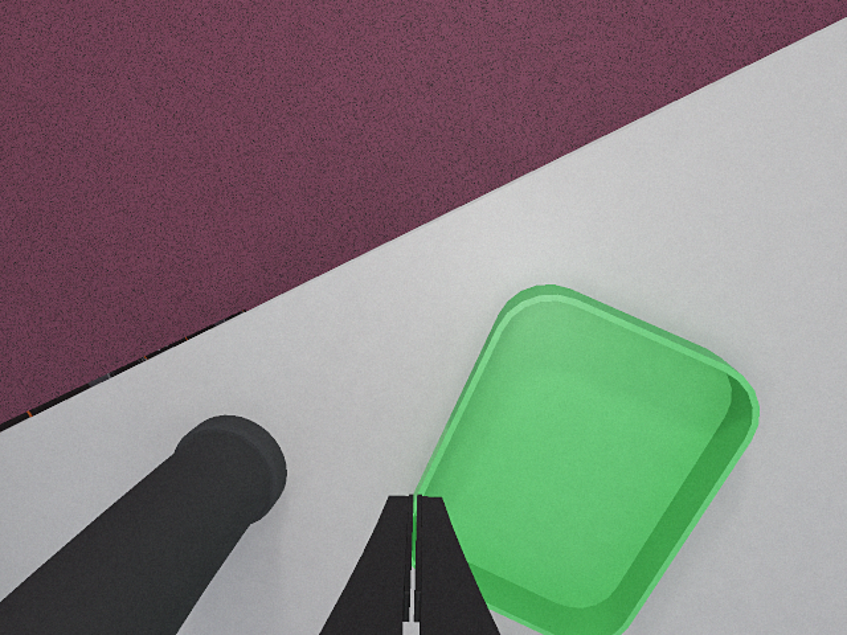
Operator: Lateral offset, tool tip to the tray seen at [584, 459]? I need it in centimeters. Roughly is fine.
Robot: right 12 cm
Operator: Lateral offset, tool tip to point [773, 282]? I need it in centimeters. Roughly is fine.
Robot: right 23 cm
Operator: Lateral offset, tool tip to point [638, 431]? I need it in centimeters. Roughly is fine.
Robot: right 15 cm
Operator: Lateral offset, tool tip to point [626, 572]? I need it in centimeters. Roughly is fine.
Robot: right 16 cm
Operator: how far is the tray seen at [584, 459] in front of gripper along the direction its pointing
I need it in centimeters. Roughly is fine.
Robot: about 24 cm
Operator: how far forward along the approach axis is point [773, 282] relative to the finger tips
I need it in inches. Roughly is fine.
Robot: about 9 in
